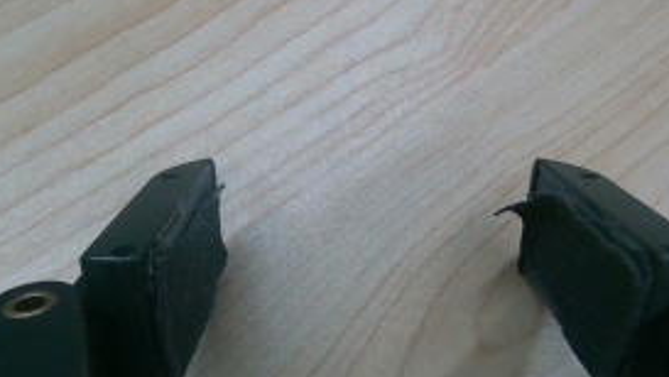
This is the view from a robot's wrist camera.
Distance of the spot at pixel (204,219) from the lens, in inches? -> approximately 3 inches
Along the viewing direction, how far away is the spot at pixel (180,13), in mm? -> approximately 139 millimetres
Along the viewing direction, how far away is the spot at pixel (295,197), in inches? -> approximately 4 inches
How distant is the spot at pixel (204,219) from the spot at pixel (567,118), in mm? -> approximately 86 millimetres
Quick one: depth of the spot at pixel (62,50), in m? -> approximately 0.13 metres
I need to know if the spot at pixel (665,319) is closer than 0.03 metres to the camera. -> no
